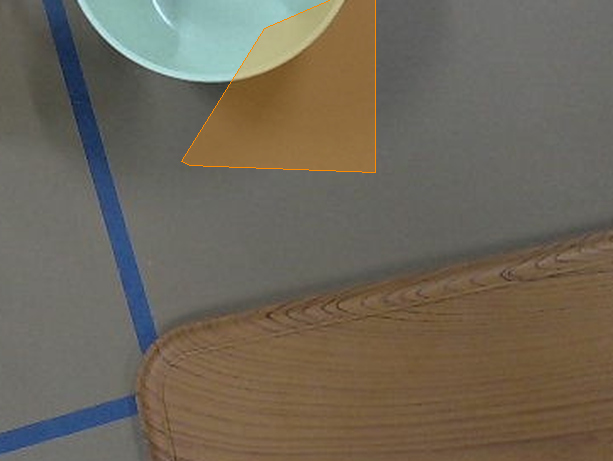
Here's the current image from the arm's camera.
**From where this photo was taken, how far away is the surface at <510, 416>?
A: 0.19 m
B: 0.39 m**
B

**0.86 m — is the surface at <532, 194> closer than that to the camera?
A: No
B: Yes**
B

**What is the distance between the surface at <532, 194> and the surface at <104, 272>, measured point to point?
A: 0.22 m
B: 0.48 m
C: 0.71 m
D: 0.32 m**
A

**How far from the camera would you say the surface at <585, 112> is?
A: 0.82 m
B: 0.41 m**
B

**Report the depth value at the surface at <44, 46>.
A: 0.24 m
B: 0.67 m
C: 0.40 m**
C

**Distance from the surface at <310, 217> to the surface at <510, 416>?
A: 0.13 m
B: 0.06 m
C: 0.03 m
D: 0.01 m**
A

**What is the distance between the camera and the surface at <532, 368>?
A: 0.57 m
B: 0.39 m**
B

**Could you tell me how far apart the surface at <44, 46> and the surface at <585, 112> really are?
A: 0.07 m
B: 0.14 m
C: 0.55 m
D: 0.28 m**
D

